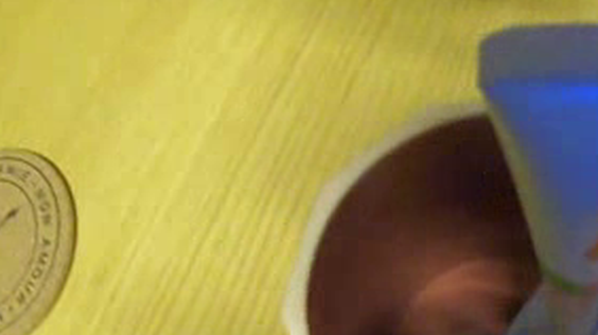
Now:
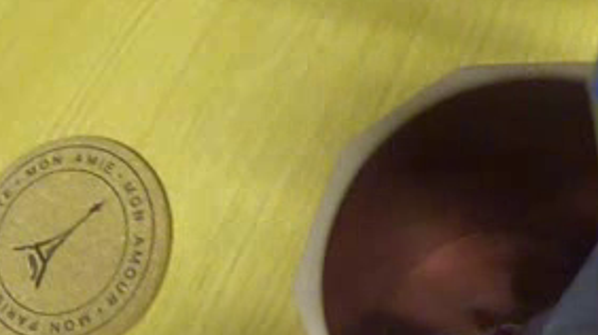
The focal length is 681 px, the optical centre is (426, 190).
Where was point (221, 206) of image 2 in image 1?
[120, 208]
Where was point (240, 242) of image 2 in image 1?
[136, 243]
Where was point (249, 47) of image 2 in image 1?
[156, 59]
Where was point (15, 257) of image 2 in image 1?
out of view
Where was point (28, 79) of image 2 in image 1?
out of view
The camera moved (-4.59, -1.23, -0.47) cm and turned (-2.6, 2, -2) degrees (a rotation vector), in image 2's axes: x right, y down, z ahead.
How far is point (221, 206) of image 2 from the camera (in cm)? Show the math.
Same point in image 1: (120, 208)
Lens distortion: too large to triangulate
Depth ~ 22.6 cm
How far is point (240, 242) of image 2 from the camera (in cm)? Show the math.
Same point in image 1: (136, 243)
Lens distortion: too large to triangulate
Depth ~ 22.1 cm
